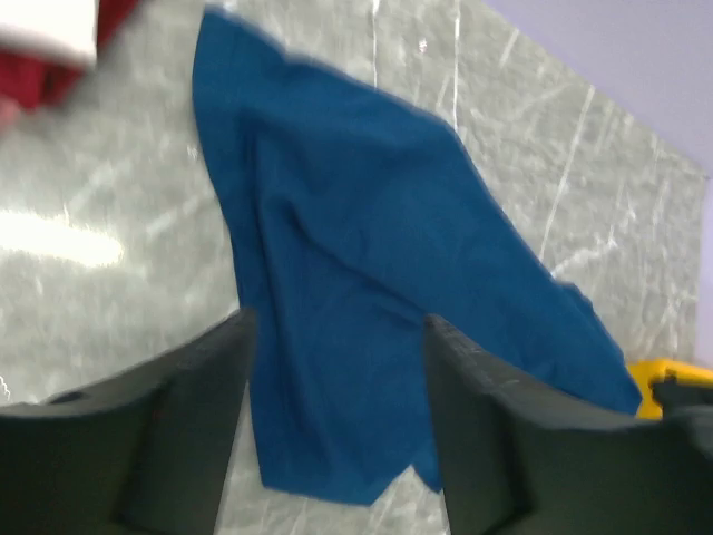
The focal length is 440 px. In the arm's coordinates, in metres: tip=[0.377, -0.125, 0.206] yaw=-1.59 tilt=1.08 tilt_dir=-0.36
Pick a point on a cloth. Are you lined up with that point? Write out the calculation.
Cloth: pixel (368, 225)
Where the gripper would land, going straight down: (207, 316)
Error right in the picture ≈ 0.129 m
Error up in the picture ≈ 0.078 m
Picture right, in the arm's axes = (cos(yaw), sin(yaw)) = (cos(-1.59), sin(-1.59)) = (-0.019, -1.000)
Picture up, in the arm's axes = (-sin(yaw), cos(yaw)) = (1.000, -0.019)
Move = error right × picture right + error up × picture up = 0.129 × (-0.019, -1.000) + 0.078 × (1.000, -0.019) = (0.076, -0.130) m
New position = tip + move = (0.377, -0.125) + (0.076, -0.130) = (0.453, -0.255) m
Length of the move = √(0.076² + (-0.130)²) = 0.151 m
Lined up (within 0.02 m)? 0.151 ≥ 0.02, so no
